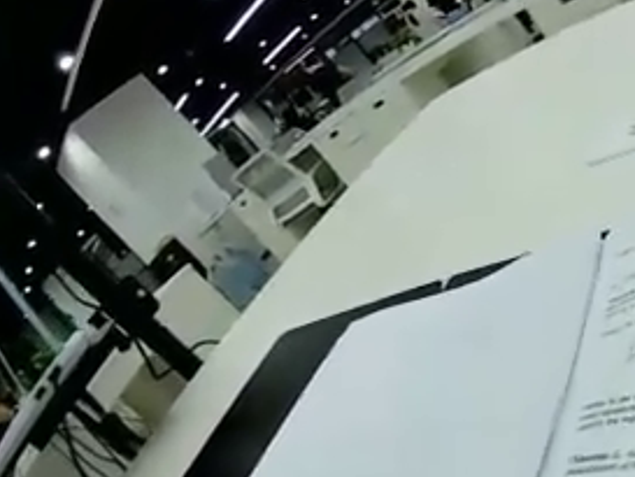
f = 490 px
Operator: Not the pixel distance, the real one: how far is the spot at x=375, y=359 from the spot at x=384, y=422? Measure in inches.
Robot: 2 inches
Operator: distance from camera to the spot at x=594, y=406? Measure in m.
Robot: 0.13 metres
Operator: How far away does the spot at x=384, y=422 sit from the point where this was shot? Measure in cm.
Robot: 20 centimetres
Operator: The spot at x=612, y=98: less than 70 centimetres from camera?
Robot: yes
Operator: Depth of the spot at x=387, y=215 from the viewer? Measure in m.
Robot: 0.50 metres
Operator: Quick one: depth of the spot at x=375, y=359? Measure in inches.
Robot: 10 inches
